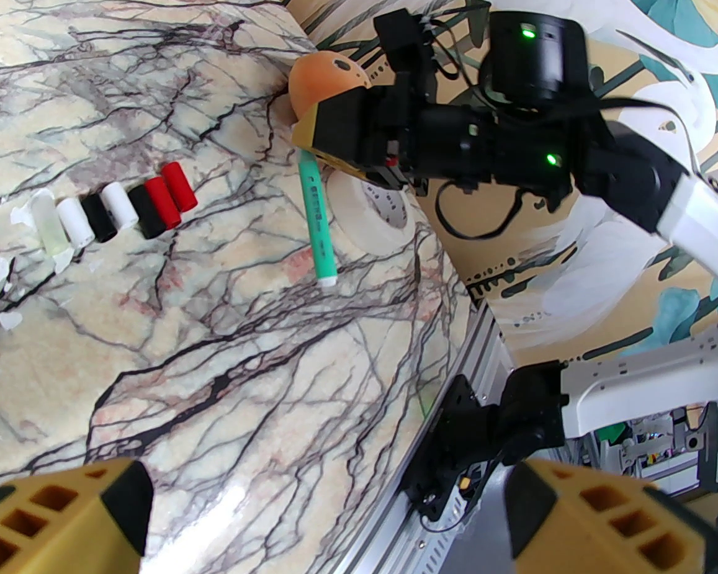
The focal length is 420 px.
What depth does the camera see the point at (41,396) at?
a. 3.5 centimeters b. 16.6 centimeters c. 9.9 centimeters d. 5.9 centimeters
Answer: b
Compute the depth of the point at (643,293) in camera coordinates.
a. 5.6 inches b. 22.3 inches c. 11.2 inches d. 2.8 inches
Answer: b
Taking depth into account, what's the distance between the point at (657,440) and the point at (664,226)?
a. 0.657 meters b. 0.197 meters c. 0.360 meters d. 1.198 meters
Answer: d
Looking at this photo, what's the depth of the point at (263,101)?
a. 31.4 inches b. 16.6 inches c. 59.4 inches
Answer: b
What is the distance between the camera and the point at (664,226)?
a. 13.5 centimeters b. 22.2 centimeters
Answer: b
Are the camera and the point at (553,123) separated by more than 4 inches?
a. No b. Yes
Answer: b
